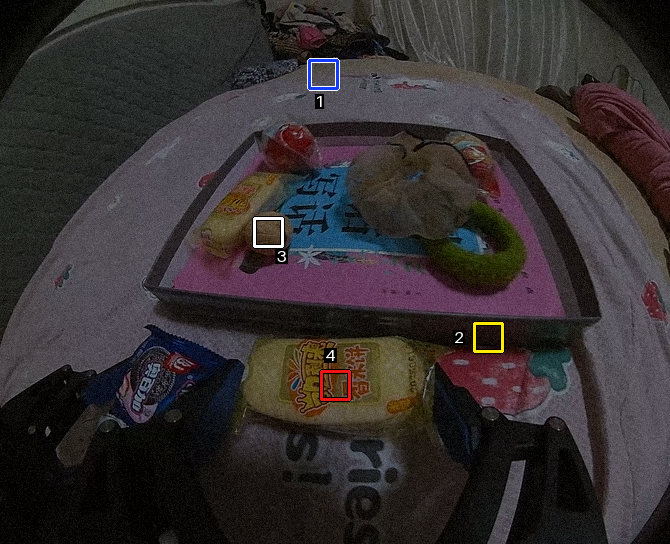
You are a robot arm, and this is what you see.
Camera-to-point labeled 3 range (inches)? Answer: roughly 6.2 inches
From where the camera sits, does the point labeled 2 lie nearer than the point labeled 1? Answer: yes
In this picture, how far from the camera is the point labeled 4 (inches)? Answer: roughly 3.8 inches
